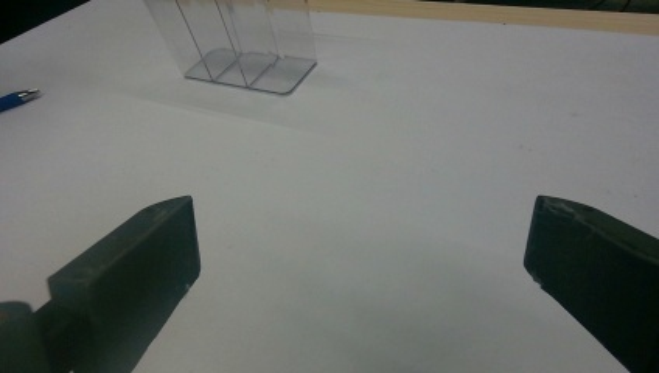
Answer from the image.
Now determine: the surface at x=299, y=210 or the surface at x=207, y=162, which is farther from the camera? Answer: surface at x=207, y=162
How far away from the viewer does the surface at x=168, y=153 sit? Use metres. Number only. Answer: 0.260
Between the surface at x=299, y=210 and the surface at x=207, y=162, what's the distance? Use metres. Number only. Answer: 0.087
